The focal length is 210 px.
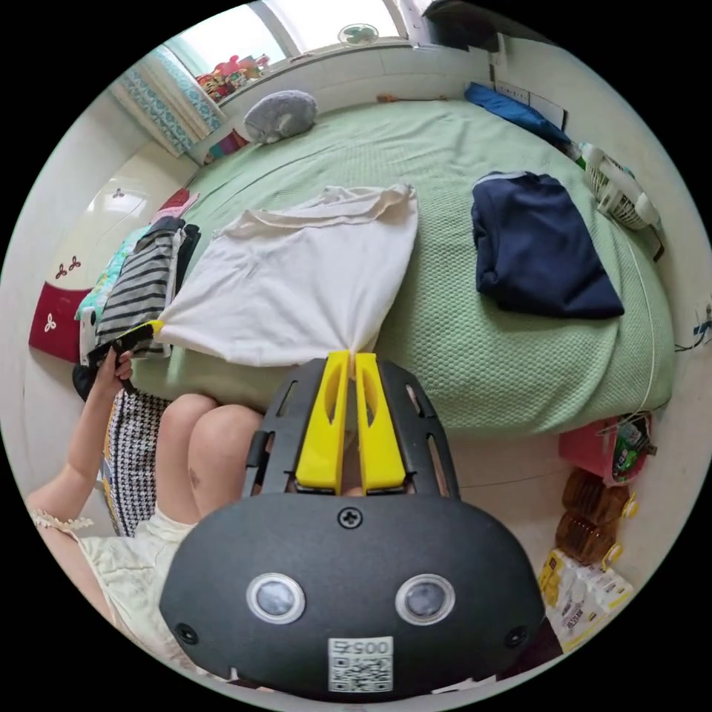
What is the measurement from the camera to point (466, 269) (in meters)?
0.279

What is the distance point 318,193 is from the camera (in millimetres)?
401

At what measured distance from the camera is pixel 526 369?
22.9cm

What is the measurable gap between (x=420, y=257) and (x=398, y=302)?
8.8 centimetres

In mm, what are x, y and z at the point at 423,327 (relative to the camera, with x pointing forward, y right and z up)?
(270, 87, 45)

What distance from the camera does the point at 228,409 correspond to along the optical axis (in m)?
0.325

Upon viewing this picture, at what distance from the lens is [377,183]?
35.3 centimetres

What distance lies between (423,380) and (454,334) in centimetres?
7.6

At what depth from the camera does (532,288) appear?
20.8cm

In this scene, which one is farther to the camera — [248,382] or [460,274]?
[248,382]

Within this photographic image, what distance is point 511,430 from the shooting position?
0.253m

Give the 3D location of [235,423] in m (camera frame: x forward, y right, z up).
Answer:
(0.301, -0.206, -0.104)

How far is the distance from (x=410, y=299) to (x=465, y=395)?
15.3cm

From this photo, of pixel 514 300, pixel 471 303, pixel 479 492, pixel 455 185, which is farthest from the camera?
pixel 479 492

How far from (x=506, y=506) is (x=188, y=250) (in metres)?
1.506

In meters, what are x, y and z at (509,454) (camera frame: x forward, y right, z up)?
(0.623, 0.582, -0.360)

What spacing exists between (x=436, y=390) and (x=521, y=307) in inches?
6.68

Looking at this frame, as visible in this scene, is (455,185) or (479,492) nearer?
(455,185)

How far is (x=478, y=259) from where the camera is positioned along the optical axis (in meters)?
0.262

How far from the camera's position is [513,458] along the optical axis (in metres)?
0.613

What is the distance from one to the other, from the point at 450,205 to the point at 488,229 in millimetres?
105

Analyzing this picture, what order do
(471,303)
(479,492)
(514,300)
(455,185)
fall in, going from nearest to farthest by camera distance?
(514,300) → (471,303) → (455,185) → (479,492)

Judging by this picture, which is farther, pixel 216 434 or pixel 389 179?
pixel 389 179
